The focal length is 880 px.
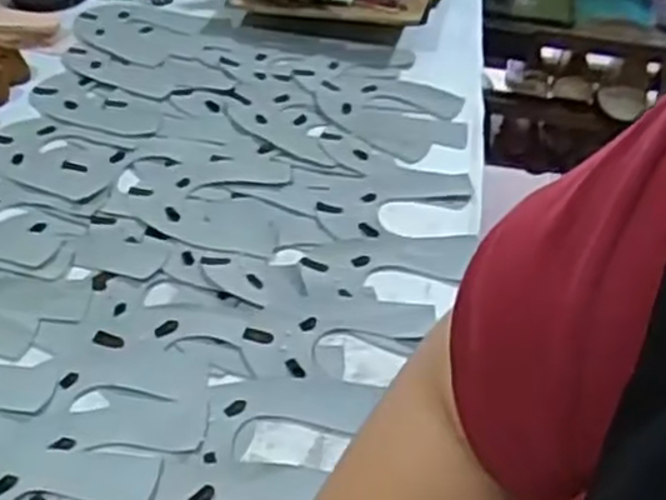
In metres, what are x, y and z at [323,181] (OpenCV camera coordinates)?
(-0.012, -0.074, 0.959)

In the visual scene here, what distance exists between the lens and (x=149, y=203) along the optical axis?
0.907 meters

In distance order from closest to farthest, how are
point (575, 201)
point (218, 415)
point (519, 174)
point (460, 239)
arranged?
point (575, 201), point (218, 415), point (460, 239), point (519, 174)

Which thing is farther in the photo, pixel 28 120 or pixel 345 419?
pixel 28 120

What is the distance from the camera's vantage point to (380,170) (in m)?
0.982

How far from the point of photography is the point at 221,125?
1.026m

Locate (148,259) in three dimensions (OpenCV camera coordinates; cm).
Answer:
(-17.9, 0.9, 84.7)

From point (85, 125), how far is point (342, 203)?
0.317m

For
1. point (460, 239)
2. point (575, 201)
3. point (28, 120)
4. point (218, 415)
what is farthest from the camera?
point (28, 120)

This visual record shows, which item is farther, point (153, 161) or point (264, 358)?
point (153, 161)

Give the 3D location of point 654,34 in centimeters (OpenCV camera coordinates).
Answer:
(57.4, -38.7, 160.6)

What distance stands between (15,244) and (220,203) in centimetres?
20.9

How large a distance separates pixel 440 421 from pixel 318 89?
723 mm

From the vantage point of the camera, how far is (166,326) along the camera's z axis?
2.560 ft

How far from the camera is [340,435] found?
710mm

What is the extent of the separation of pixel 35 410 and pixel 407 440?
0.392 metres

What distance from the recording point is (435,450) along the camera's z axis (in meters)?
0.435

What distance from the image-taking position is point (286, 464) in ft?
2.261

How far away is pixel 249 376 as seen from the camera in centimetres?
74.9

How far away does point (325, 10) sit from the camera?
114.9 centimetres

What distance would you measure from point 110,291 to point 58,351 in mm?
84

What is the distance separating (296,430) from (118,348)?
17.7 centimetres

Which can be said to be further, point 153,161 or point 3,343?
point 153,161
